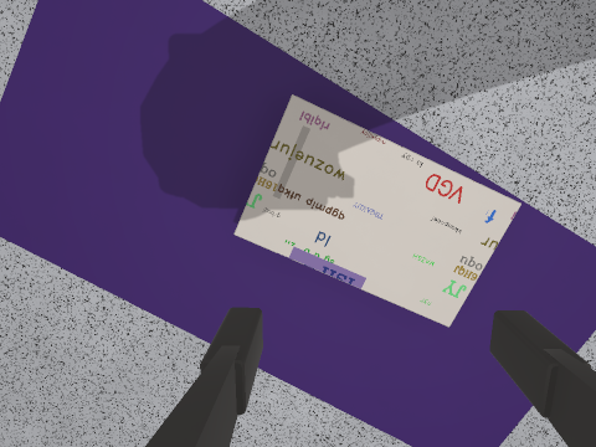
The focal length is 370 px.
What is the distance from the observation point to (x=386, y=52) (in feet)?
0.989

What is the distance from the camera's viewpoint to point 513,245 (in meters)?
0.331

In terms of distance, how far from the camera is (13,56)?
1.054ft

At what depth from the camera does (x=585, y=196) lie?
0.317 m

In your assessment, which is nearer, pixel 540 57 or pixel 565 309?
pixel 540 57

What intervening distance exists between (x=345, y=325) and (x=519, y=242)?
0.180 meters

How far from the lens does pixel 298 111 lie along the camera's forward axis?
280 mm

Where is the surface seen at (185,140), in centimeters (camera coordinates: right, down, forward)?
(-9.7, -7.2, 32.8)

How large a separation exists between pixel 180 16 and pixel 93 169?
15.0 centimetres

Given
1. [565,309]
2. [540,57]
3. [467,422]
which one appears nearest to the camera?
[540,57]

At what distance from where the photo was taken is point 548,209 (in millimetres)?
321

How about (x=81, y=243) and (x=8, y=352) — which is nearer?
(x=81, y=243)

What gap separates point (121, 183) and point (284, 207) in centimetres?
15.4

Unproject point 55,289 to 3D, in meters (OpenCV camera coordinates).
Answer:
(-0.230, 0.063, 0.368)

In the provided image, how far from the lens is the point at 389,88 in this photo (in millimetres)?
308

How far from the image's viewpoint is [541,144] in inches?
12.18

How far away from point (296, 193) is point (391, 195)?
76mm

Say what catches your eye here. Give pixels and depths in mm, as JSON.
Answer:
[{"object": "box", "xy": [373, 212], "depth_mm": 294}]
